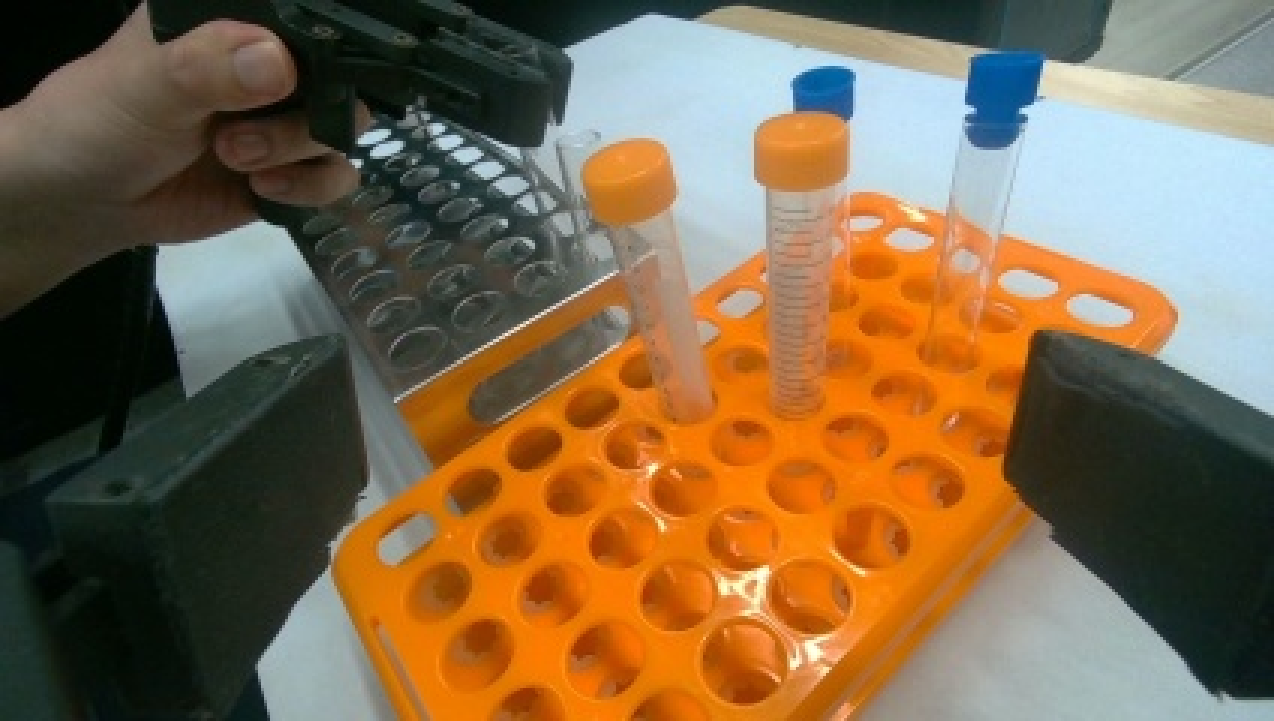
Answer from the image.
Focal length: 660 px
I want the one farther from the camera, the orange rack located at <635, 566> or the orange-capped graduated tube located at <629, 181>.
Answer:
The more distant is the orange rack.
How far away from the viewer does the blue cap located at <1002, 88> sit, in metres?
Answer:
Roughly 0.154 m.
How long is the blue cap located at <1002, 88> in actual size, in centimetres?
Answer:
It's 2.1 cm long.
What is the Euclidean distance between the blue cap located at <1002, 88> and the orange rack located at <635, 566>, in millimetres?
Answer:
I'd say 146 mm.
